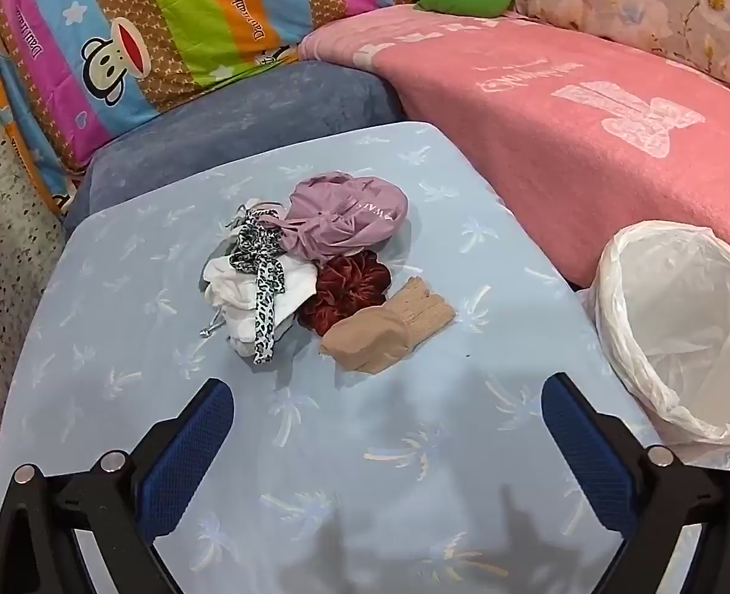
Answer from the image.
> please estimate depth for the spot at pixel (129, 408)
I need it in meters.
About 0.29 meters
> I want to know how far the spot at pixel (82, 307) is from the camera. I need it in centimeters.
About 39 centimeters
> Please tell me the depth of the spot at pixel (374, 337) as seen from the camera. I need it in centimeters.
About 26 centimeters
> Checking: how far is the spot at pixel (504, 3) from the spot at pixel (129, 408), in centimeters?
About 139 centimeters
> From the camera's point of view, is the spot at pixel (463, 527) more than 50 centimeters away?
Nope
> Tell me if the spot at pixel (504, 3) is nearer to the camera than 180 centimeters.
Yep
